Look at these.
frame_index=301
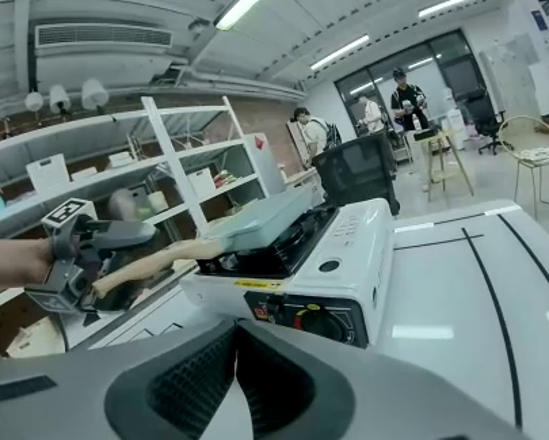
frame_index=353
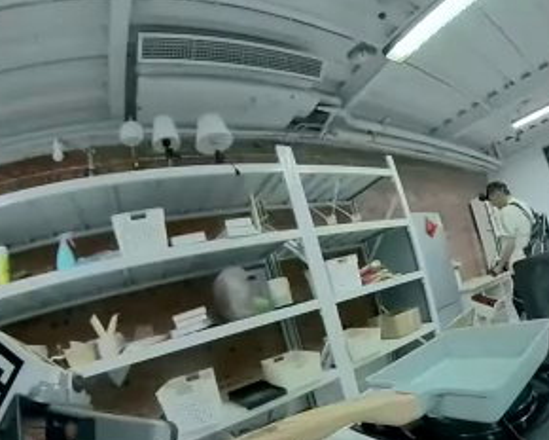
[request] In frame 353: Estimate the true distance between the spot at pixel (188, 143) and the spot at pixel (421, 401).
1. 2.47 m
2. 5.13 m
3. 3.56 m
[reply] 1.
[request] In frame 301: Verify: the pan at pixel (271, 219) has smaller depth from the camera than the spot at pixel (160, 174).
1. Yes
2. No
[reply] 1.
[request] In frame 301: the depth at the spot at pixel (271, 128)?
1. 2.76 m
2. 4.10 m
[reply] 2.
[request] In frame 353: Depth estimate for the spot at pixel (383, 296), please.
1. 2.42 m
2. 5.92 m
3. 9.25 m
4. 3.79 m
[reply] 1.
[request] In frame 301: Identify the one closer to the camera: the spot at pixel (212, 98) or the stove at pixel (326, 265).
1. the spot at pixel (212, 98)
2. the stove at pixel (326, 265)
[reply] 2.
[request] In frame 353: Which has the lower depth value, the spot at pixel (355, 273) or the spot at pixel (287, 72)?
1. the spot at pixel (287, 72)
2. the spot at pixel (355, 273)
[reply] 2.
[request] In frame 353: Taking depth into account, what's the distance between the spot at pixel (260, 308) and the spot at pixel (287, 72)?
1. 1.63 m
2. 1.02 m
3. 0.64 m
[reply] 1.
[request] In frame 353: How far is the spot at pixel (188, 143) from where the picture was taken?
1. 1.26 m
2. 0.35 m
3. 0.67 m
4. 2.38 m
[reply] 4.
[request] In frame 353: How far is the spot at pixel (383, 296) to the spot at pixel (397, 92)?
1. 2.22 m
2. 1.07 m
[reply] 1.
